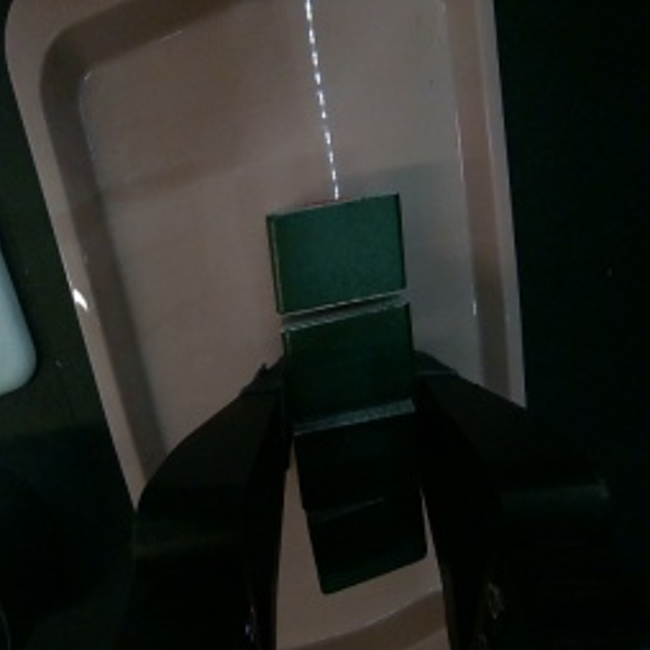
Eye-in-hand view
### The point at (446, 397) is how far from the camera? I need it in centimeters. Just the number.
10.3

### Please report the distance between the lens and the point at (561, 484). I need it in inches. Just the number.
2.8

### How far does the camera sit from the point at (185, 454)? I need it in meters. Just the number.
0.083

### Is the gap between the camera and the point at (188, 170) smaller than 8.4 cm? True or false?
False.

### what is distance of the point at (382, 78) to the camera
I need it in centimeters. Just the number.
14.6

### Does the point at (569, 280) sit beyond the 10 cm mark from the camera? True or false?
True.

